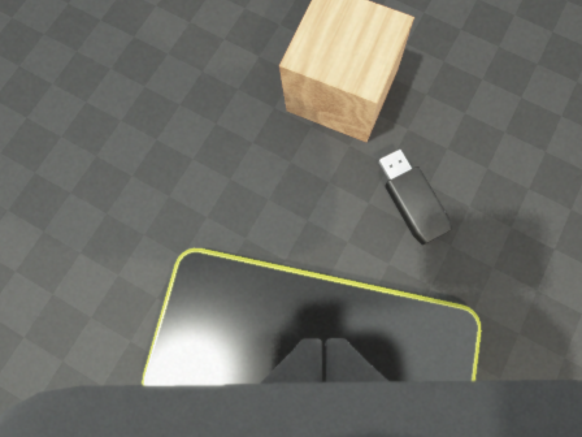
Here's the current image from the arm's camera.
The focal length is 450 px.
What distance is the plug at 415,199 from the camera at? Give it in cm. 21.7
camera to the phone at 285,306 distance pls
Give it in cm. 21.2
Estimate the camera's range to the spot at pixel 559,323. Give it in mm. 211
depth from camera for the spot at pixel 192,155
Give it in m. 0.240
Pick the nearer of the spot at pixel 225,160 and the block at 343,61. block at 343,61
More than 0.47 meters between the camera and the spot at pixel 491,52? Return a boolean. false
